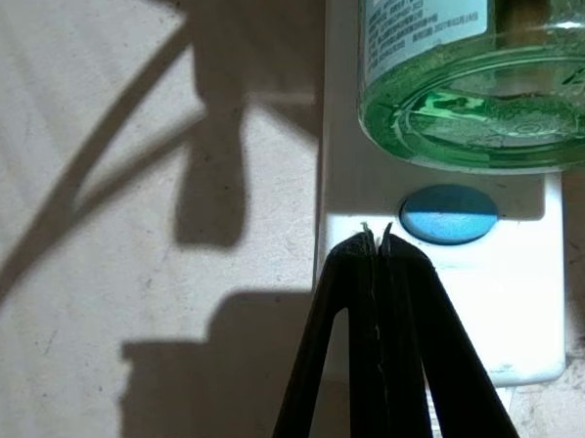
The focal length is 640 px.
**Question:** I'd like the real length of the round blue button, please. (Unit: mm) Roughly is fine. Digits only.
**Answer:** 23

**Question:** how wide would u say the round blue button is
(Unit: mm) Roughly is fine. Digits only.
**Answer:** 14

